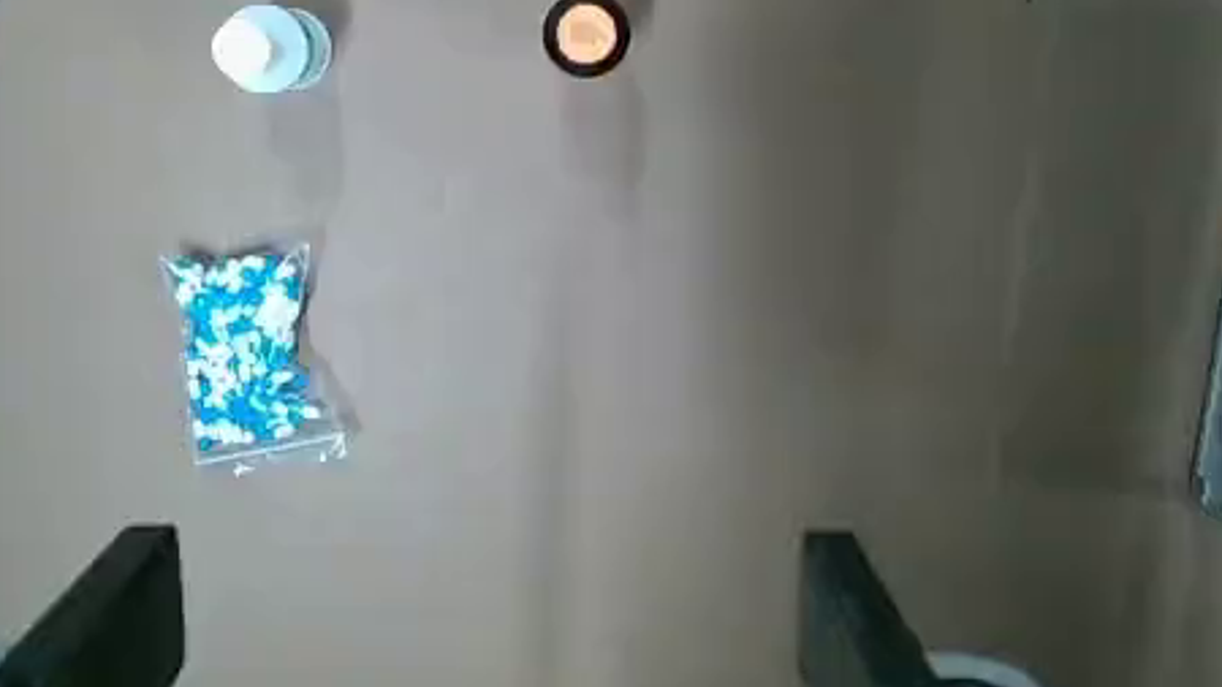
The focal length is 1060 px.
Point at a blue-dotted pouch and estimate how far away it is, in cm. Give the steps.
Location: (256, 405)
Edges: (241, 255), (271, 454)
Apparent span = sqrt((271 - 241)^2 + (454 - 255)^2) = 201 px
Real span ≈ 12.5 cm
Distance from the camera = focal length * real span / apparent span = 1060 * 12.5 / 201 = 65.9 cm
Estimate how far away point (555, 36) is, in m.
0.527
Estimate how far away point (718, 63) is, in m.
0.607
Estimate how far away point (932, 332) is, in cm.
62.9
